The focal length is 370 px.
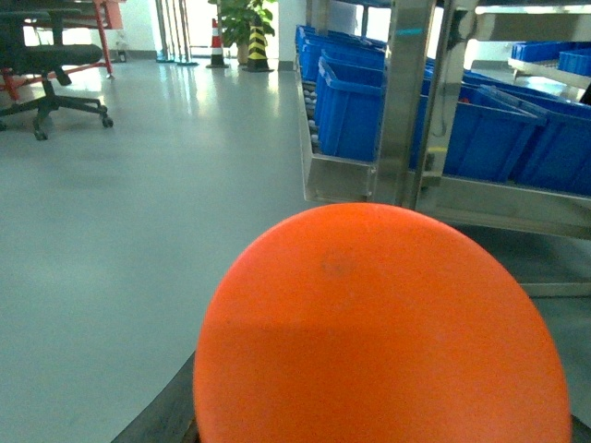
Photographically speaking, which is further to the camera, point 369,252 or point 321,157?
point 321,157

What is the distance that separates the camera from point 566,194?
874mm

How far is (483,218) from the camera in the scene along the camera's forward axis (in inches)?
34.74

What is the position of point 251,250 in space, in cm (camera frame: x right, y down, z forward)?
(-1.1, 0.5, 8.3)

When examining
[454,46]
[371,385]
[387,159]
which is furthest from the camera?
[387,159]

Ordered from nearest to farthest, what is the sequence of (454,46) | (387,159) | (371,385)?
(371,385) < (454,46) < (387,159)

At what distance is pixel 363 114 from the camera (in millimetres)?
776

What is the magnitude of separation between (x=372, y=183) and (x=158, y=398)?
733mm

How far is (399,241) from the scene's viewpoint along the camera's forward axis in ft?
0.252

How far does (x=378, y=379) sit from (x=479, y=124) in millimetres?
868

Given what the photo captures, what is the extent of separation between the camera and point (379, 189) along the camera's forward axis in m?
0.759

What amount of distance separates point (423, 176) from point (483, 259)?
0.655m

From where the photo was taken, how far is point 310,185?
0.815 meters

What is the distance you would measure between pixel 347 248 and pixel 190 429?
45 millimetres

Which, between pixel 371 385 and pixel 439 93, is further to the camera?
pixel 439 93

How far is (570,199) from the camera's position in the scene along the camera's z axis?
865 mm

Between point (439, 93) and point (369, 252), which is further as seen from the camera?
point (439, 93)

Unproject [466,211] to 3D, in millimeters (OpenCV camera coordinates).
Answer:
(388, -43, 873)

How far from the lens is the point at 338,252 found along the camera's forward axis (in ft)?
0.247

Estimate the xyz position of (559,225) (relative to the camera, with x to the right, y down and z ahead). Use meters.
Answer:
(0.630, -0.010, 0.902)

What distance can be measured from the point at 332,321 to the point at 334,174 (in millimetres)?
750

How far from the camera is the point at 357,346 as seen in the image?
6.7 cm
